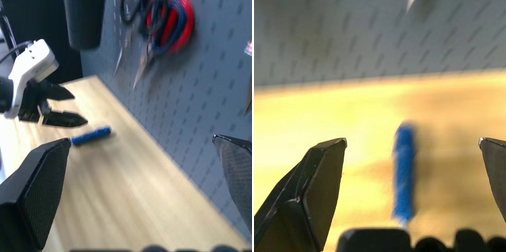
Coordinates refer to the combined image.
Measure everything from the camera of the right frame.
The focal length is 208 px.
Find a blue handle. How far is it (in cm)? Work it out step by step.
Pixel: (404, 177)
Endpoints: (394, 175), (414, 175)
Span in pixels = 414 - 394 = 20 px
Actual span ~ 1.9 cm
Depth = focal length * actual span / span in pixels = 208 * 1.9 / 20 = 19.8 cm
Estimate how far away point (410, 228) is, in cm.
17.7
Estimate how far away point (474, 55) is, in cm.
22.7
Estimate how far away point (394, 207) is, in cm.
17.6
